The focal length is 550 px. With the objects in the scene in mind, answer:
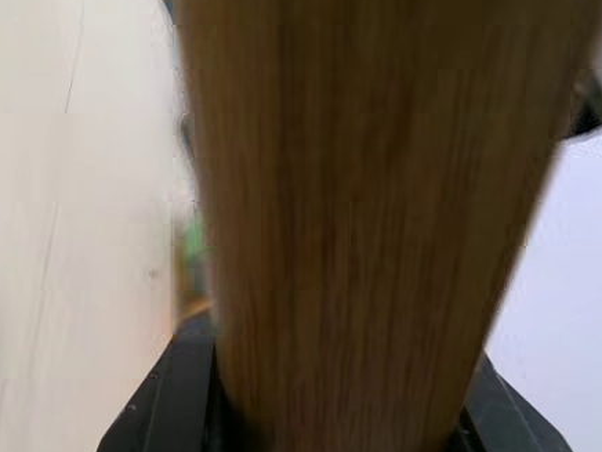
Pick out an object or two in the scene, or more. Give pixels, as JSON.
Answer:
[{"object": "light-wood rail", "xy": [372, 213]}]

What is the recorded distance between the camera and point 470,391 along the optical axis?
62mm

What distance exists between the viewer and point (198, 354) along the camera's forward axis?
0.073m

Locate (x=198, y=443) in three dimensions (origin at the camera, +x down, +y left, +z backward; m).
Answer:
(0.024, 0.012, -0.059)

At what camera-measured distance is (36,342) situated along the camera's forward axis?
21.7 cm

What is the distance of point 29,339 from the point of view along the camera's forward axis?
0.699 feet

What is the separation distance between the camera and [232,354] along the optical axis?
0.060 meters

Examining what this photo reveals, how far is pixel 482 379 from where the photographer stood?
7.2 centimetres

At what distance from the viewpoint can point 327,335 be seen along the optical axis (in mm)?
55

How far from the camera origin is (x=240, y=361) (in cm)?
6.0

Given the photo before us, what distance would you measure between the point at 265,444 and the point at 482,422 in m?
0.026

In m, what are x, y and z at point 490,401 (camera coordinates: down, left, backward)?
(0.022, -0.023, -0.068)

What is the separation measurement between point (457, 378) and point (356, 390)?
0.036 ft

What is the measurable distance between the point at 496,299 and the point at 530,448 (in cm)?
1.9
